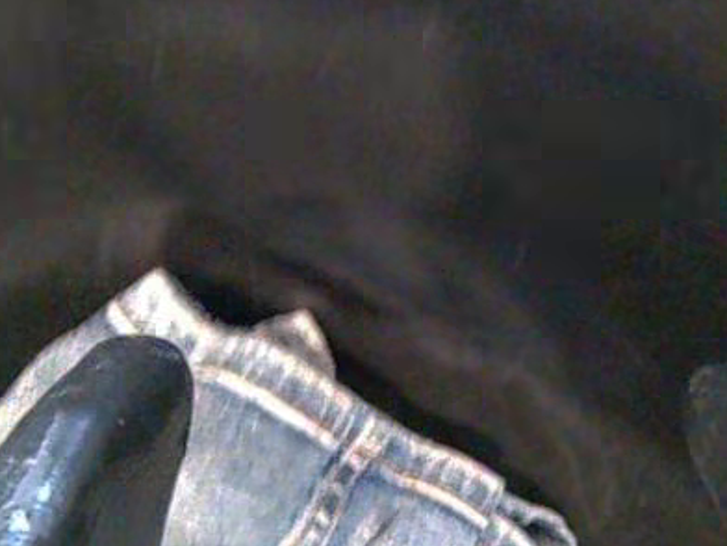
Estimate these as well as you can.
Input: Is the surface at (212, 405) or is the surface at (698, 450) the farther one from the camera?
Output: The surface at (212, 405)
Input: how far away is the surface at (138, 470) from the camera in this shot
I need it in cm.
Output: Approximately 7.6 centimetres
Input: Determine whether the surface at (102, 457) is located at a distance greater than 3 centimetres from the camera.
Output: Yes
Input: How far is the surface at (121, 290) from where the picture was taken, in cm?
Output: Approximately 20.5 centimetres
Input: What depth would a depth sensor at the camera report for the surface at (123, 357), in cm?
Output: Approximately 8.6 centimetres
